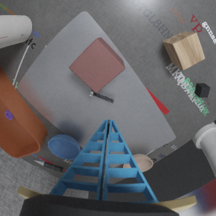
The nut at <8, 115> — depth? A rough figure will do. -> 0.28 m
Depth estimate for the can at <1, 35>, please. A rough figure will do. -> 0.11 m
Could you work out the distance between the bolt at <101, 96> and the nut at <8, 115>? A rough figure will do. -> 0.27 m
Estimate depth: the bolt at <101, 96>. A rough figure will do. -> 0.24 m
